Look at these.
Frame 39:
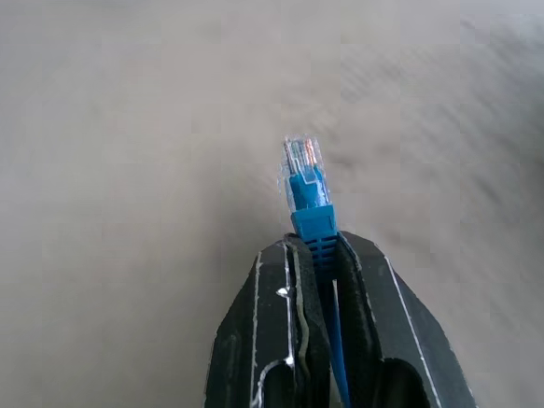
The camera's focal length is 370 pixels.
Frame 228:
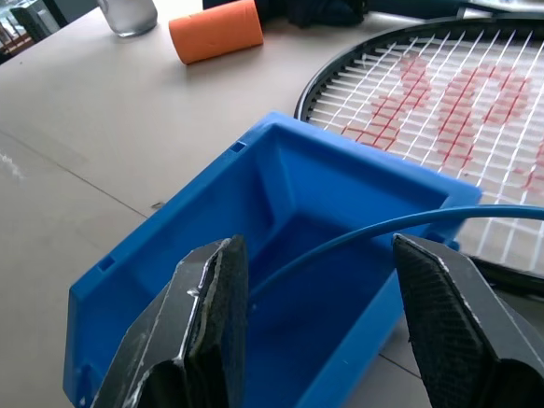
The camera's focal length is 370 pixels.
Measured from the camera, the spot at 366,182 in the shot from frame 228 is 190 mm away.
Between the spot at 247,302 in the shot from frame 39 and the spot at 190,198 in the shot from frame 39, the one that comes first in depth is the spot at 247,302 in the shot from frame 39.
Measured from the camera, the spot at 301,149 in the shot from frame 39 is 103 mm away.
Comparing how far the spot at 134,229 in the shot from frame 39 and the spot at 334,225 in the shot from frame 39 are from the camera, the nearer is the spot at 334,225 in the shot from frame 39.
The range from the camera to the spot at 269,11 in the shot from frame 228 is 476 mm.
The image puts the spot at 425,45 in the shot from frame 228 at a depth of 363 mm.
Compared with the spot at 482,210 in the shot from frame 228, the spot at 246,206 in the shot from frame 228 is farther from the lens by 62 mm.
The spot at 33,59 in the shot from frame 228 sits 615 mm from the camera.
